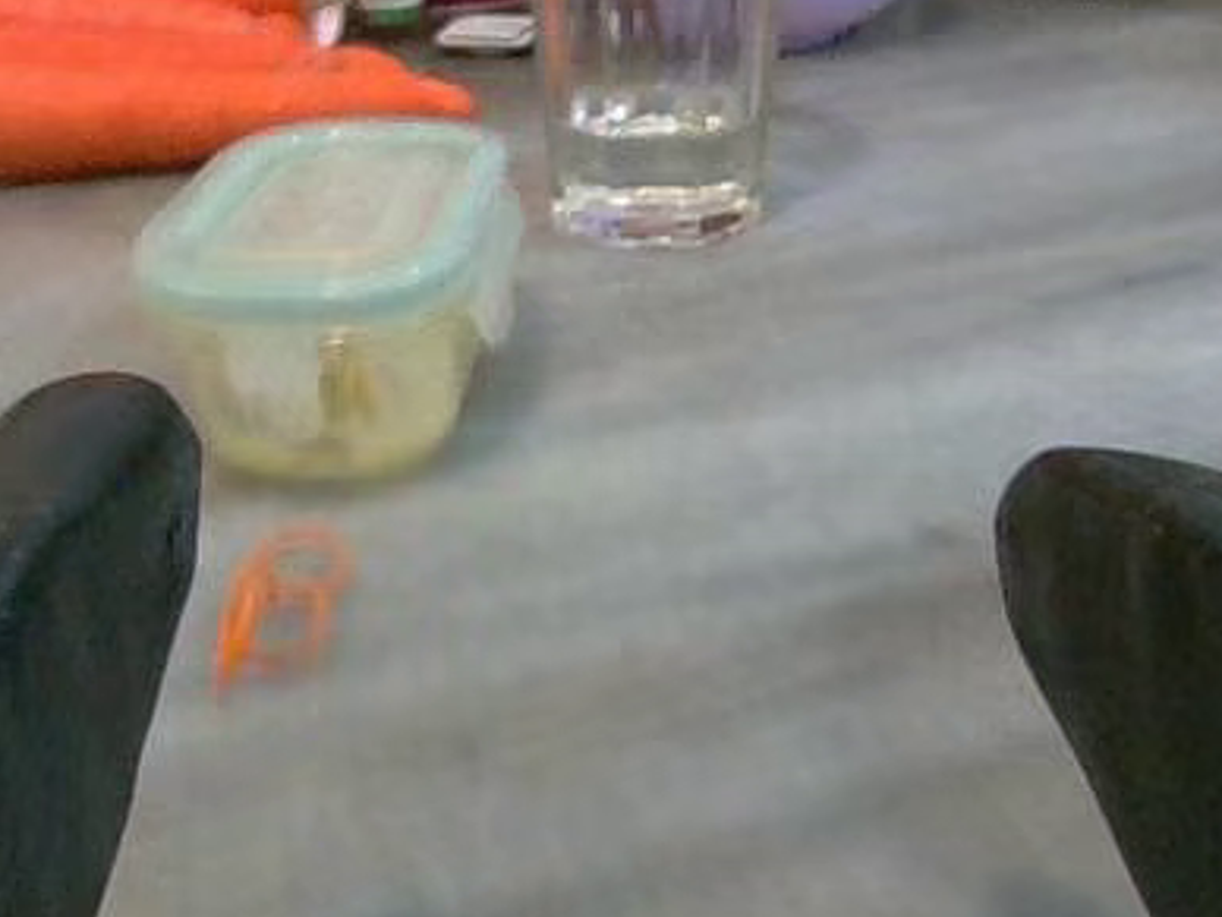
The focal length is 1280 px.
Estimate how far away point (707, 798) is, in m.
0.168
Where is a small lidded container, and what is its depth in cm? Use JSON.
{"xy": [335, 291], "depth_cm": 21.9}
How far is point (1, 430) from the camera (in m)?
0.086
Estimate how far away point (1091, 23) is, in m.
0.515
